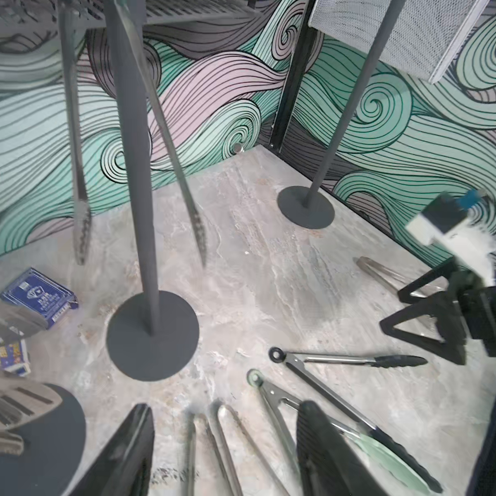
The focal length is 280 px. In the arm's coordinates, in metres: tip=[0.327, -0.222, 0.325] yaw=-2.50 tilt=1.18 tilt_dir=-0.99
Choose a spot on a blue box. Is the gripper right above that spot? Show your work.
Blue box: pixel (34, 292)
Where the gripper would land: (189, 478)
Error right in the image ≈ -0.258 m
Error up in the image ≈ 0.215 m
Image right, in the arm's axes = (cos(yaw), sin(yaw)) = (cos(-2.50), sin(-2.50)) = (-0.801, -0.598)
Image up, in the arm's axes = (-sin(yaw), cos(yaw)) = (0.598, -0.801)
Move = error right · image right + error up · image up = -0.258 · (-0.801, -0.598) + 0.215 · (0.598, -0.801) = (0.335, -0.018) m
Target = tip + move = (0.327, -0.222) + (0.335, -0.018) = (0.662, -0.240) m
Distance to move = √(0.335² + (-0.018)²) = 0.335 m
Lined up (within 0.02 m)? 0.335 ≥ 0.02, so no
